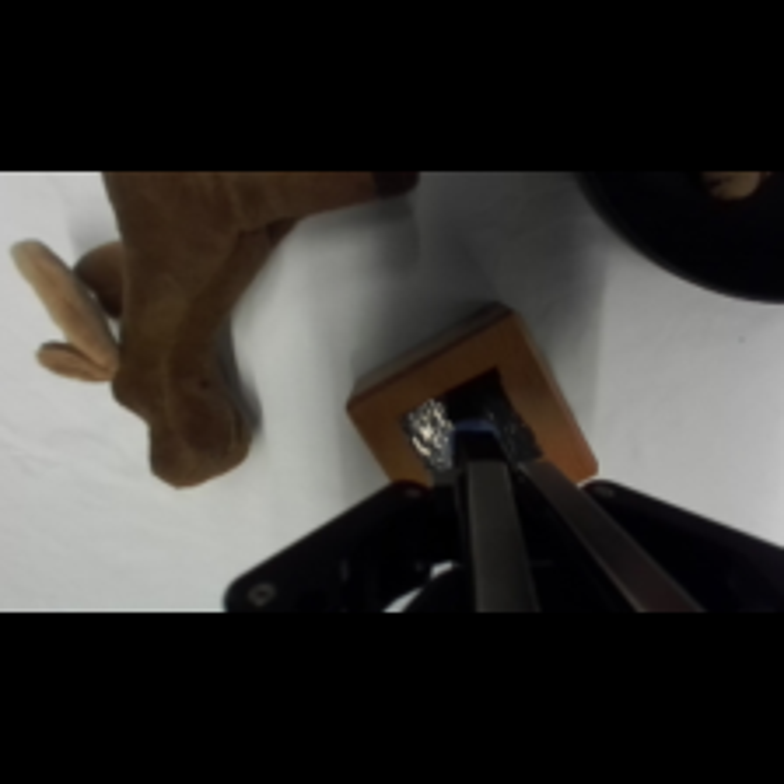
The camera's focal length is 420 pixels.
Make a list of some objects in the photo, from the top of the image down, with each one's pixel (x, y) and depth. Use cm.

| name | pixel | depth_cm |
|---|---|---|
| black bowl | [736, 250] | 18.3 |
| brown moose plush toy | [145, 313] | 17.7 |
| brown wooden box | [498, 341] | 18.4 |

